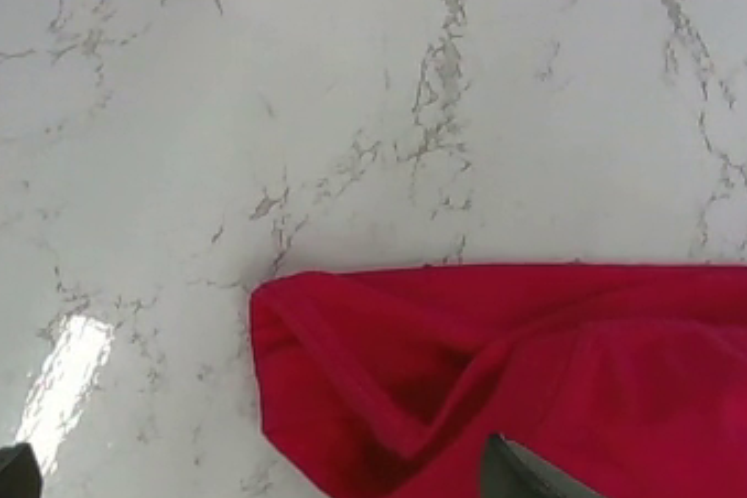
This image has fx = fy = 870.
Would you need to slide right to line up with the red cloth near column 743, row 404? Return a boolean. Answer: true
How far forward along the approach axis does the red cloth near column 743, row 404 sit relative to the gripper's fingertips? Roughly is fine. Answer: approximately 10 cm
